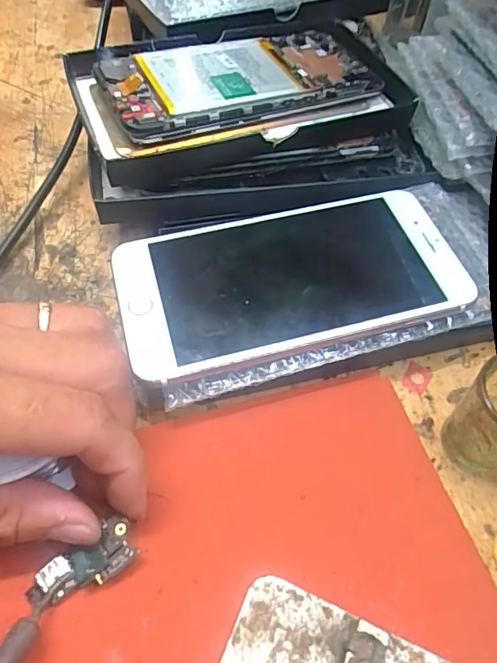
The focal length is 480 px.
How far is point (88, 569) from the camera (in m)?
0.167
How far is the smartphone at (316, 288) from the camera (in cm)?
22.2
